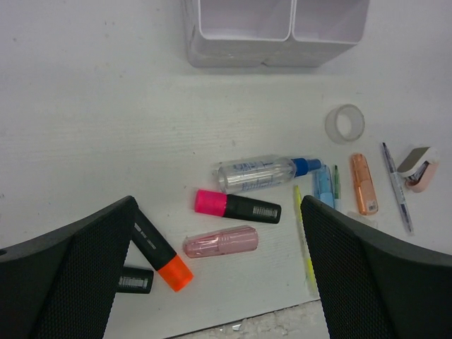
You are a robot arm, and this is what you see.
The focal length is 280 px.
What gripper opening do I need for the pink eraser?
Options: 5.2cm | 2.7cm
2.7cm
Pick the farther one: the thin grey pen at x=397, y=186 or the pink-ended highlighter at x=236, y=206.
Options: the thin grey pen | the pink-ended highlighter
the thin grey pen
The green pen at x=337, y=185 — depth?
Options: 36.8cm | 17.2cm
36.8cm
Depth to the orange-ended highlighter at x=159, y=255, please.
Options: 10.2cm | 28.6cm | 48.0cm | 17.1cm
28.6cm
